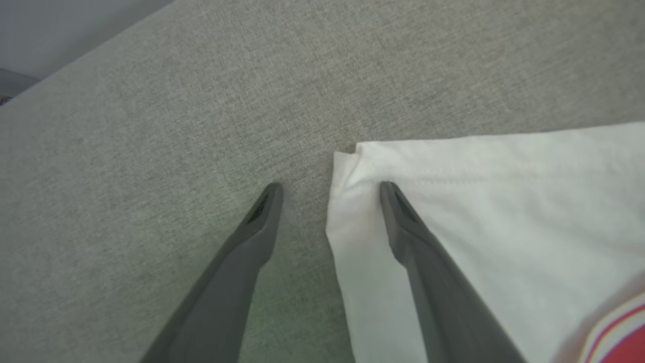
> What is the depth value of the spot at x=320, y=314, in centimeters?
~8.5 cm
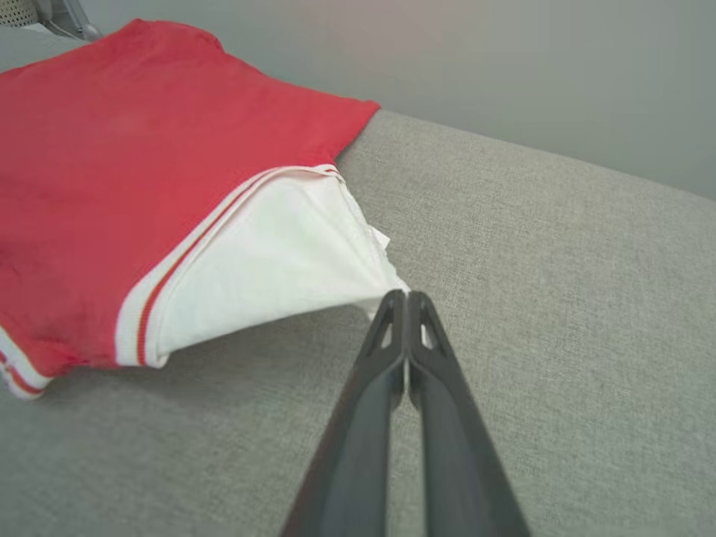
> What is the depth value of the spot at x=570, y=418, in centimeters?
~16.4 cm
